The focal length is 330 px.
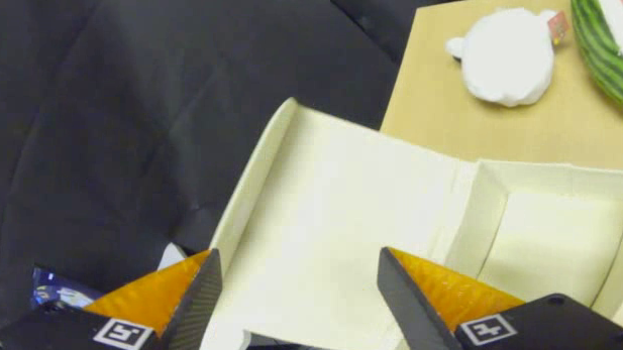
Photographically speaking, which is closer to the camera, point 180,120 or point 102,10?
point 102,10

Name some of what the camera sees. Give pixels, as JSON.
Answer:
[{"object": "opened storage box", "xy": [358, 216]}]

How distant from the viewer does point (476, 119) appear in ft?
1.614

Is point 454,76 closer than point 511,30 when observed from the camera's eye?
No

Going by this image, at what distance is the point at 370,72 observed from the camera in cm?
95.2

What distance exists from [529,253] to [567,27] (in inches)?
15.10

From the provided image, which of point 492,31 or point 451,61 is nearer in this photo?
point 492,31

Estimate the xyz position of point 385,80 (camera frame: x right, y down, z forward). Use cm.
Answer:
(24.2, -34.5, 99.3)

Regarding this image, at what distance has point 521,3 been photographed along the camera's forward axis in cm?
45.8

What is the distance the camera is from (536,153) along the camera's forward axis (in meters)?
0.396

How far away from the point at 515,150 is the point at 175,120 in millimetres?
759

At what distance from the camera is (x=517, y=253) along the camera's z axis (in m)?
0.349

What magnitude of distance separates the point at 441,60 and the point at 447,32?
0.083 m

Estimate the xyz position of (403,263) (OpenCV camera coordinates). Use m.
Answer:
(0.040, 0.047, 0.138)

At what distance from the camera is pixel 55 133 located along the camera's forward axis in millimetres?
620

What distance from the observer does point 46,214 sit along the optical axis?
0.675 m

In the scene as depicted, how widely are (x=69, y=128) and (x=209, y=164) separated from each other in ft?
1.337

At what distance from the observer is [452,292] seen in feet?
0.354
